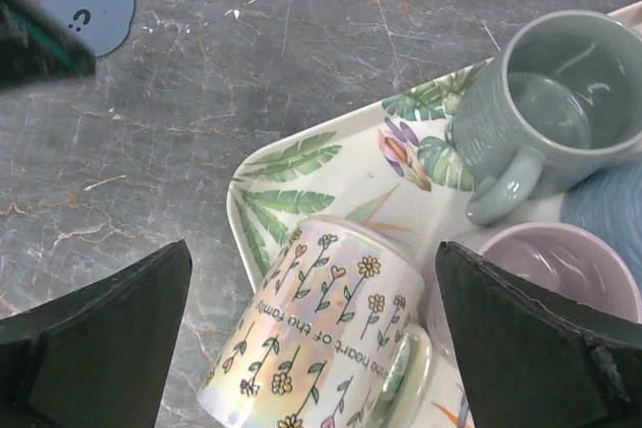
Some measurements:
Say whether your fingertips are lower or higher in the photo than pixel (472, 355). higher
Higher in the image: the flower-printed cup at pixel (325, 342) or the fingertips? the fingertips
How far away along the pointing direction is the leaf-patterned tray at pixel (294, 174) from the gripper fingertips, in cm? approximately 14.1cm
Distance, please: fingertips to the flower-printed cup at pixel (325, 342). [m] approximately 0.080m
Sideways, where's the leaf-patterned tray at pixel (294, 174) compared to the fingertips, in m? left: 0.015m
